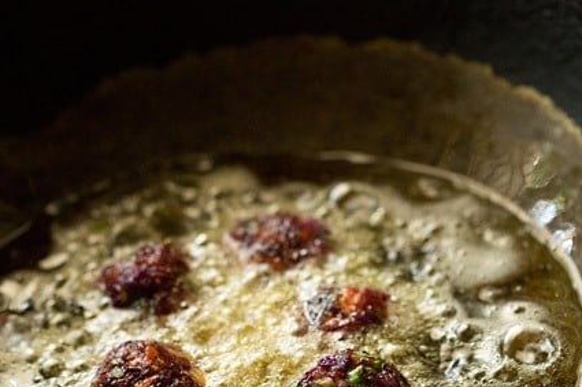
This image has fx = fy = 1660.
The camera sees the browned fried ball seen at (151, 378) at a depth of 513 mm.
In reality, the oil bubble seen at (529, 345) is 18 mm wide.
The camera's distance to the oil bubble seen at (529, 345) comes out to 536 mm.
